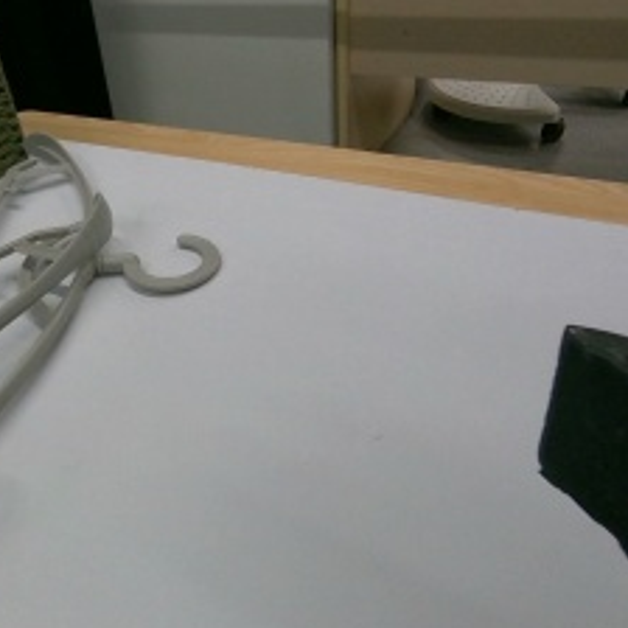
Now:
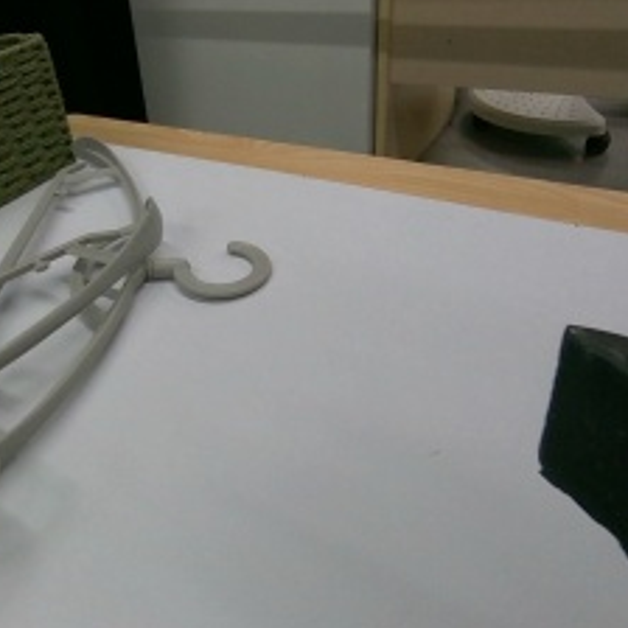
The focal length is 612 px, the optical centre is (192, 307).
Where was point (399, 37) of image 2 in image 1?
[357, 29]
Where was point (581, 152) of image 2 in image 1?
[537, 140]
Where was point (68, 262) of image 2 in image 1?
[17, 259]
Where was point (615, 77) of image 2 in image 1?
[566, 65]
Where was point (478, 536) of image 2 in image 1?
[417, 518]
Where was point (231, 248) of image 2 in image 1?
[180, 241]
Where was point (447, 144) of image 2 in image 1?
[408, 134]
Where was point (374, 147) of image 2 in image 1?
[337, 139]
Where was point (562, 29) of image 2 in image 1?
[514, 19]
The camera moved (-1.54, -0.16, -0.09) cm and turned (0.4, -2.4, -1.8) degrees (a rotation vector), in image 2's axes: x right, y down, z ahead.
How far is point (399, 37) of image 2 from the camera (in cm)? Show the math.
In image 1: (357, 29)
Lens distortion: small
Corrected for the turn = (357, 29) rotated by (-0.4, 2.4, 1.8) degrees = (393, 36)
Parallax in x = 393 - 399 = -6 px, too small to triangulate
Depth by eye ~ 140.6 cm
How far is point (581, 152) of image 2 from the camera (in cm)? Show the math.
In image 1: (537, 140)
Lens distortion: small
Corrected for the turn = (537, 140) rotated by (-0.4, 2.4, 1.8) degrees = (576, 152)
Parallax in x = 576 - 581 = -5 px, too small to triangulate
Depth by eye ~ 167.3 cm
